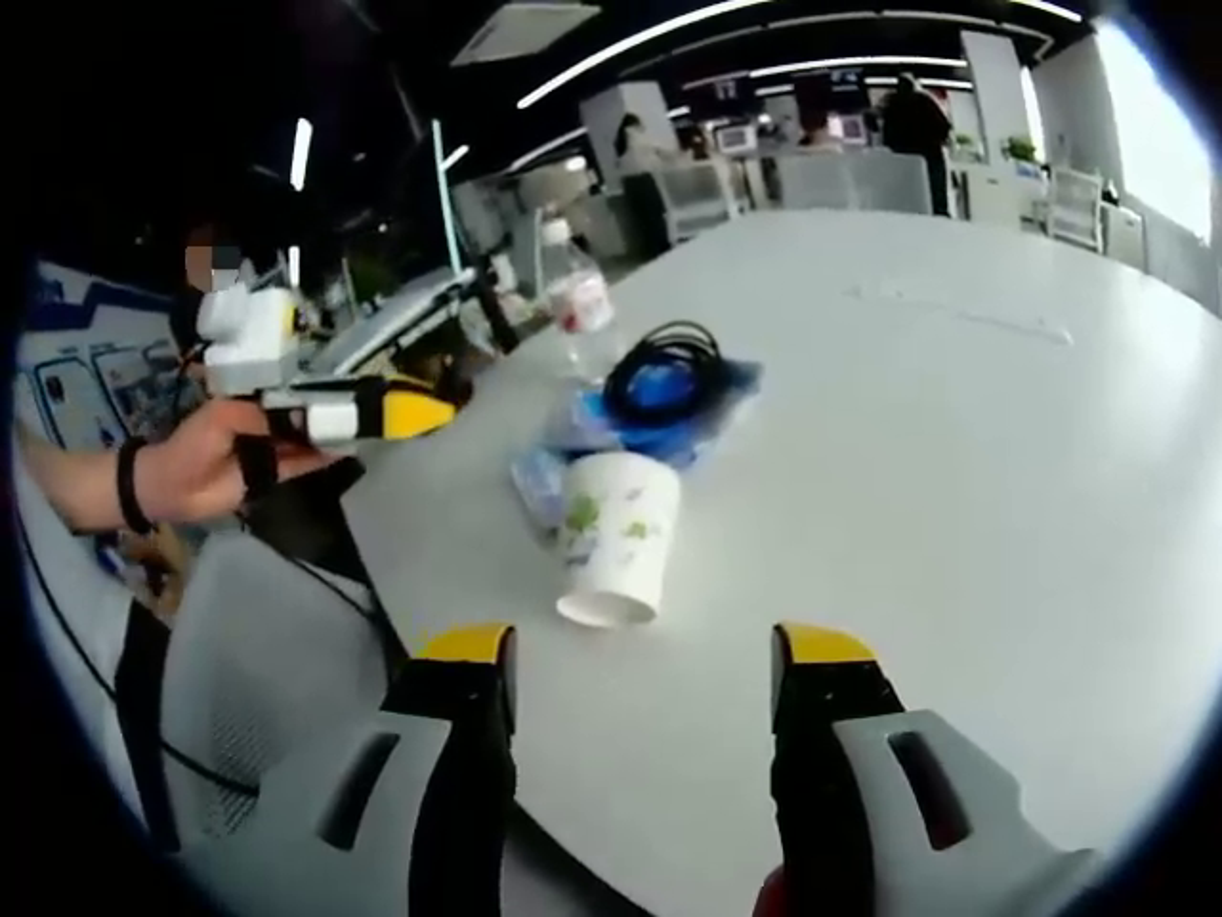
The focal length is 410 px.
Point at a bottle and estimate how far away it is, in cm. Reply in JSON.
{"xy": [569, 277], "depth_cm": 36.3}
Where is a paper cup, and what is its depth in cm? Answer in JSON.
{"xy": [621, 495], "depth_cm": 21.2}
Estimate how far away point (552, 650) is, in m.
0.21
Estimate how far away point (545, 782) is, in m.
0.15
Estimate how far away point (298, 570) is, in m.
0.24
